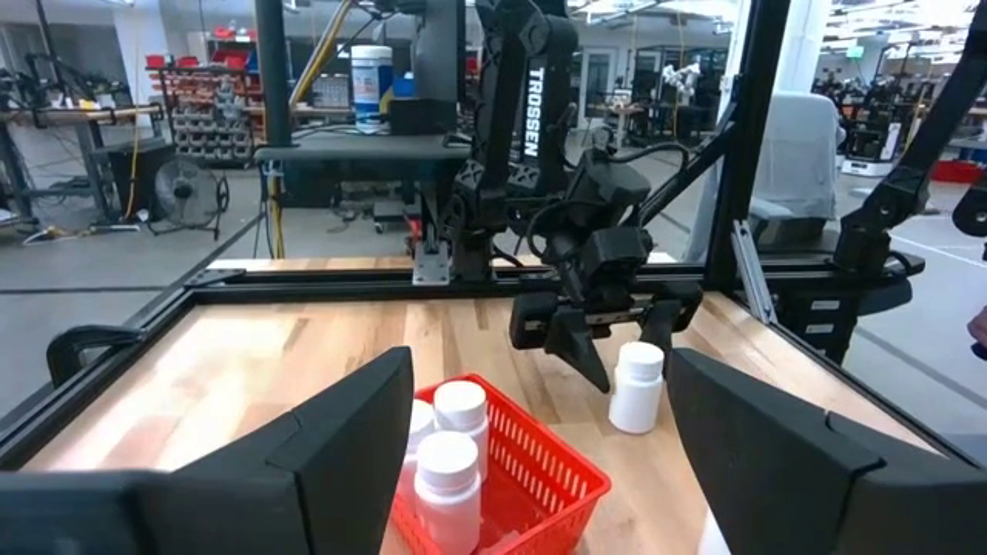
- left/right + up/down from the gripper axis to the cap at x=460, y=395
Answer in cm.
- left by 3.7 centimeters, down by 13.6 centimeters
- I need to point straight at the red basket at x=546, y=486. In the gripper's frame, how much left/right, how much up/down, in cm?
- right by 2.2 centimeters, down by 18.7 centimeters
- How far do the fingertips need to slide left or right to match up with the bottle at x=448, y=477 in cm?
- left by 3.8 centimeters
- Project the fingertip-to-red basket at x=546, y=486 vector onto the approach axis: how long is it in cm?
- 17.0 centimeters
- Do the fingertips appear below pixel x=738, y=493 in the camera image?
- no
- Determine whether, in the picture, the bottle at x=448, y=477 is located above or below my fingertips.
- below
